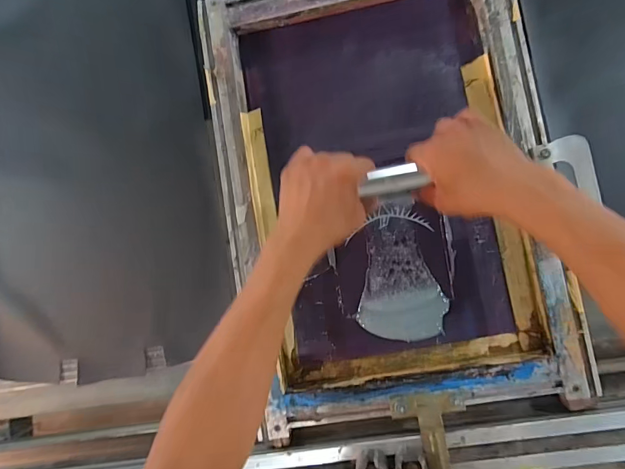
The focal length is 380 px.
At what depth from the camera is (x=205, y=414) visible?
11.89 inches

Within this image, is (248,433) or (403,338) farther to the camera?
(403,338)

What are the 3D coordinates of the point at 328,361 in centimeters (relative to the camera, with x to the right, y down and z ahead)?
(2.2, 16.0, 48.8)

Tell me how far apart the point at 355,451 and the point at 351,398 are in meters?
0.06

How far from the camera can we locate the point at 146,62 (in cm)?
53.9

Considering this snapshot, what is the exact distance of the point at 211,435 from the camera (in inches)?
11.87

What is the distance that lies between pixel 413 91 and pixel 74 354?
23.11 inches

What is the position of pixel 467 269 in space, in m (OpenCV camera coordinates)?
(0.195, 0.043, 0.465)

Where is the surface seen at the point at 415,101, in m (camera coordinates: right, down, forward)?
(0.134, -0.171, 0.468)

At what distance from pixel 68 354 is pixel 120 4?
50.4 centimetres

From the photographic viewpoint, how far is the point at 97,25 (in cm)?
54.5

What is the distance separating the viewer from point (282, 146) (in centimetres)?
49.5

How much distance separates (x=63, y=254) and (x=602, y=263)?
0.65 metres

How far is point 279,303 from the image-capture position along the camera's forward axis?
331 mm

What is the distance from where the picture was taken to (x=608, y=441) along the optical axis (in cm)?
43.9

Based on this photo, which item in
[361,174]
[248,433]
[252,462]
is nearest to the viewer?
[248,433]

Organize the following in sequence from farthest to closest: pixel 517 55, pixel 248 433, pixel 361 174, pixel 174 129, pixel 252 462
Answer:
1. pixel 174 129
2. pixel 252 462
3. pixel 517 55
4. pixel 361 174
5. pixel 248 433

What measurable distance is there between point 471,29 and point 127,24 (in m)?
0.48

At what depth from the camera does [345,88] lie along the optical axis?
1.612ft

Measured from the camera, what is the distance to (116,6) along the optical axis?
53.9 centimetres

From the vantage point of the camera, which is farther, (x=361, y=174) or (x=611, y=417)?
(x=611, y=417)

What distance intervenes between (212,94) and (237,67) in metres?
0.05

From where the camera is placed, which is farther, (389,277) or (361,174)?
(389,277)
